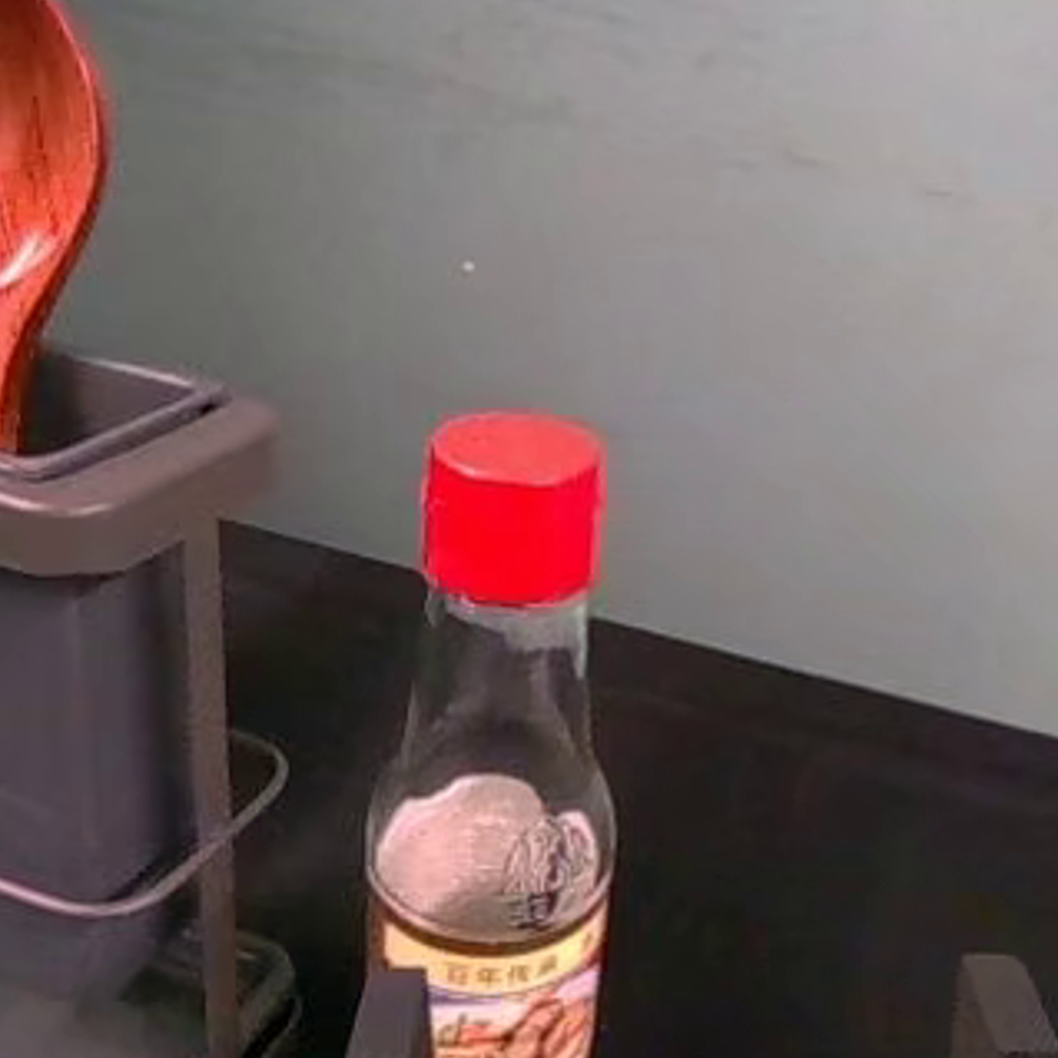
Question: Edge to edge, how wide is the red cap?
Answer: 1.1 inches

